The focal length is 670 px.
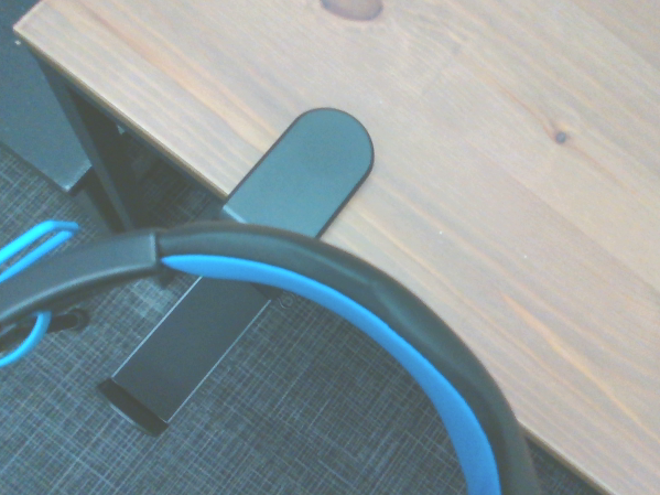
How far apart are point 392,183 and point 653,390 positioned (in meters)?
0.140

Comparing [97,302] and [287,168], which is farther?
[97,302]

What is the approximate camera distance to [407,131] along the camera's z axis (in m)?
0.290

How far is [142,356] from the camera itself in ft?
1.122

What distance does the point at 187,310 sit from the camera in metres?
0.350

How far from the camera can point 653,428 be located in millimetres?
281

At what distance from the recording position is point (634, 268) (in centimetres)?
29.4

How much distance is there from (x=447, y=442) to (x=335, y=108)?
0.833 metres

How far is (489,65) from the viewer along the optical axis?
11.90 inches

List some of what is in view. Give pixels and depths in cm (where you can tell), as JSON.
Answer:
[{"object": "hook", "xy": [299, 174], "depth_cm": 26.6}, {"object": "headband", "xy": [343, 286]}]

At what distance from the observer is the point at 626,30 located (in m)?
0.316

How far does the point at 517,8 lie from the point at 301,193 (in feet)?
0.460

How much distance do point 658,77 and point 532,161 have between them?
0.079m

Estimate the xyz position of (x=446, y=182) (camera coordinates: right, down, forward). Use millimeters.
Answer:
(50, -28, 288)

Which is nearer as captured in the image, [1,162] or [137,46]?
[137,46]

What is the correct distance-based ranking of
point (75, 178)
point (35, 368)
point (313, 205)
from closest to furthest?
point (313, 205) → point (75, 178) → point (35, 368)

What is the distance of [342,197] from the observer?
0.875 ft

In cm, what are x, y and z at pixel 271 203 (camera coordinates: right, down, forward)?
(-2.3, -1.7, 26.2)
